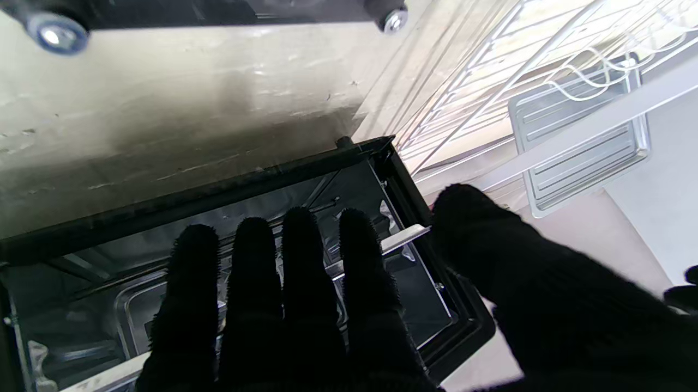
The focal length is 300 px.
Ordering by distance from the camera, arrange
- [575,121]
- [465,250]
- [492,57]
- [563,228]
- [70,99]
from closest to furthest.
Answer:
[465,250], [70,99], [492,57], [575,121], [563,228]

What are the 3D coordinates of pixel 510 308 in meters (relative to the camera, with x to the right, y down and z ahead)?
(0.037, 0.024, 0.063)

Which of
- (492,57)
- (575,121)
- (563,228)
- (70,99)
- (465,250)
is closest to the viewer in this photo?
(465,250)

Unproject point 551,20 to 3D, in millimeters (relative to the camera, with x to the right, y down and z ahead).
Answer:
(166, -135, 228)

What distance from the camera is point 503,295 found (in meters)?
0.065

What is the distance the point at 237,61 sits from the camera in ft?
0.448

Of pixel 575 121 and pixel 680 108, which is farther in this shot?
pixel 680 108

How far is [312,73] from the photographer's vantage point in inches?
6.63

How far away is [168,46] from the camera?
4.48 inches

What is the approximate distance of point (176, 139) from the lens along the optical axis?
0.552 feet

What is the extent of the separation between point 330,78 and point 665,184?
965mm

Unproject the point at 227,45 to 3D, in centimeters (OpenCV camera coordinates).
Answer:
(-4.6, -6.3, 12.6)

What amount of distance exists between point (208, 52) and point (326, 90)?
8.0cm

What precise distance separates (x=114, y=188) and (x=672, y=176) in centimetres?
108.2

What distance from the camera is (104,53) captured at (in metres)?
0.105

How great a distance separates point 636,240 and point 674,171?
197 millimetres

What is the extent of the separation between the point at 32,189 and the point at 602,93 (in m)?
0.550

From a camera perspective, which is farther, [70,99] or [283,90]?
[283,90]

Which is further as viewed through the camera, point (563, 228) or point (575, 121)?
point (563, 228)

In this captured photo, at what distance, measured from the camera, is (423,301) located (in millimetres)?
223

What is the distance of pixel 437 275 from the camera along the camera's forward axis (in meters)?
0.220

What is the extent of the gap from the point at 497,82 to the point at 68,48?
1.055 ft

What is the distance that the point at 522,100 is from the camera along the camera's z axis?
0.345m
